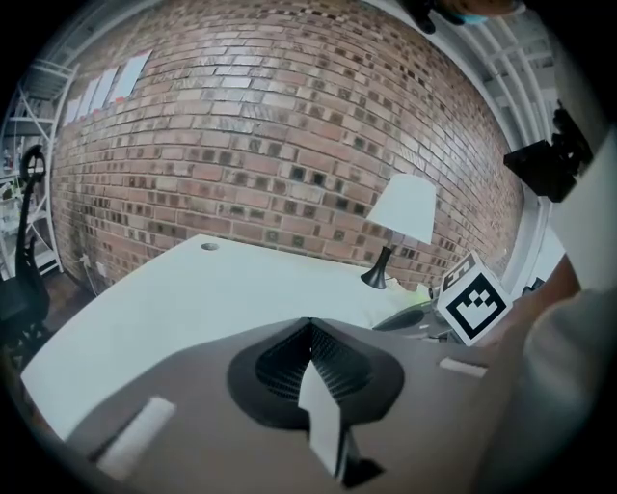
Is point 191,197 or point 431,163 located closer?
point 191,197

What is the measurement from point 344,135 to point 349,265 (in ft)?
1.659

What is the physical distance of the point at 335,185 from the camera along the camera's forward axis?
0.504 m

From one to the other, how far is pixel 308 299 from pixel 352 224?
0.369 m

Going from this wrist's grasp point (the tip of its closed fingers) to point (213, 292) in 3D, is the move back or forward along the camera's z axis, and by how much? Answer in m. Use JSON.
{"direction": "forward", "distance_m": 0.132}

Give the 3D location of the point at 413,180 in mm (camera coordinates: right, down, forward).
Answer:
(286, -179, 328)

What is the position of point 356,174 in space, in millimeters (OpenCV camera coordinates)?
(179, -272, 499)

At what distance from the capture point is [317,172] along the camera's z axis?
479 mm

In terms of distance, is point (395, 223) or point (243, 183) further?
point (243, 183)

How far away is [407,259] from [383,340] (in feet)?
2.489

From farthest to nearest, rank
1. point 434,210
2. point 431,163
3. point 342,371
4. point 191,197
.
point 431,163, point 191,197, point 434,210, point 342,371

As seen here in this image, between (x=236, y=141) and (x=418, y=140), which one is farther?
(x=418, y=140)

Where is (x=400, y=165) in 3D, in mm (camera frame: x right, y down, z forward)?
(388, -342, 508)

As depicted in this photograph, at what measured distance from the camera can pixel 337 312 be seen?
0.966ft

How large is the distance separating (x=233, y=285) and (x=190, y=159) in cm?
48.8

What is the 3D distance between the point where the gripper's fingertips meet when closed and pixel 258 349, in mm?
58

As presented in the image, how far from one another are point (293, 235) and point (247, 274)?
0.823 feet

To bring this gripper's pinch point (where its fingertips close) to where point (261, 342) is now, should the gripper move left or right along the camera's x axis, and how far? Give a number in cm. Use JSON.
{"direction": "left", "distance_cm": 3.4}

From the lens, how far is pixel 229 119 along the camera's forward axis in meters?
0.371

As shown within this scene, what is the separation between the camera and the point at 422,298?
34.1cm

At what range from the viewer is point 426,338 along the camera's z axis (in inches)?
5.46

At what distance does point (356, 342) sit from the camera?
7.0 cm

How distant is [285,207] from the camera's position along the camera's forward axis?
0.505 m

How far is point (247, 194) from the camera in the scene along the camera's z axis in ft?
1.539

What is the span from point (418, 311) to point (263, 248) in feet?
1.592

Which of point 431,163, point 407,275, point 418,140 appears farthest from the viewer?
point 407,275

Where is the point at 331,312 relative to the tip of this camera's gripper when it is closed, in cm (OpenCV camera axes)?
(4.0, 8.6, 18.0)
